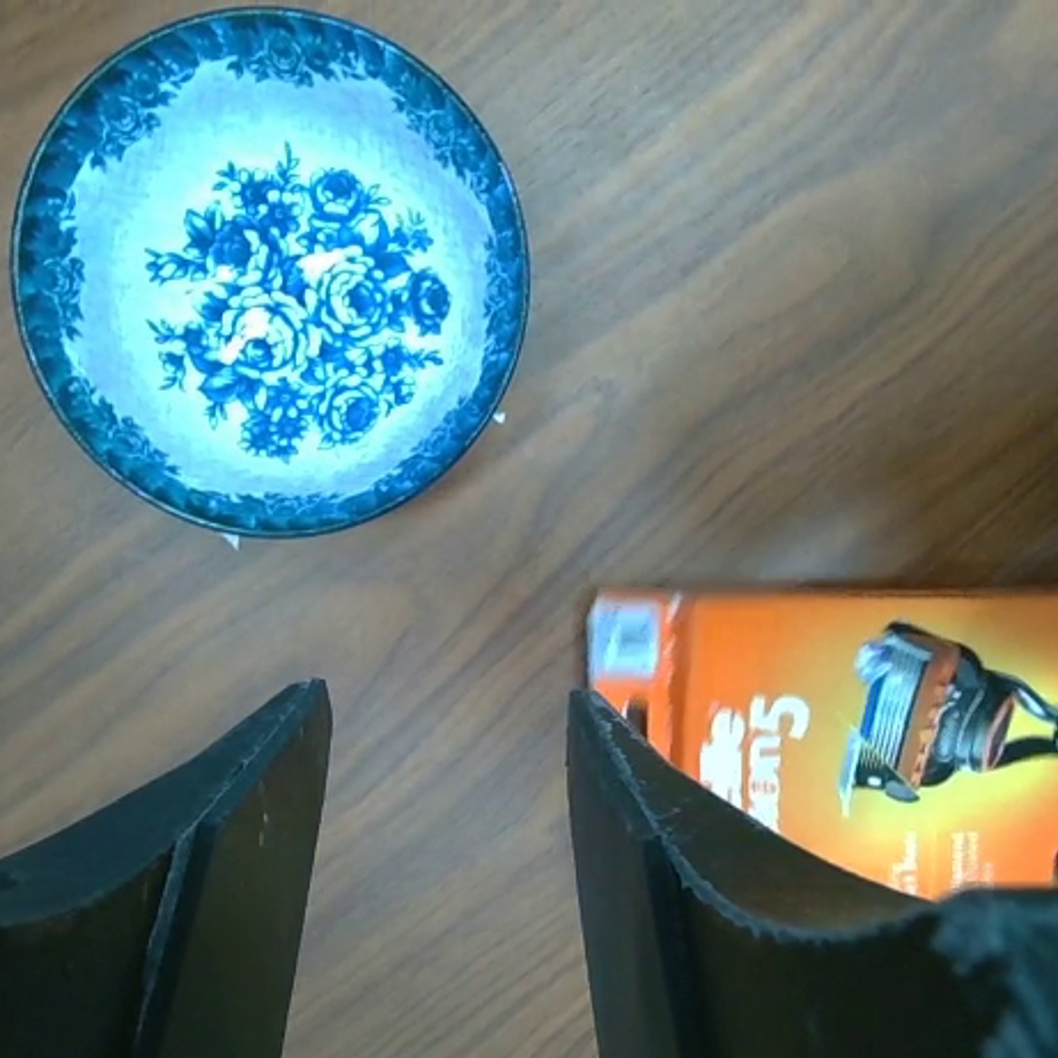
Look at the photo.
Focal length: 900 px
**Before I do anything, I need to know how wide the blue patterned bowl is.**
0.121 meters.

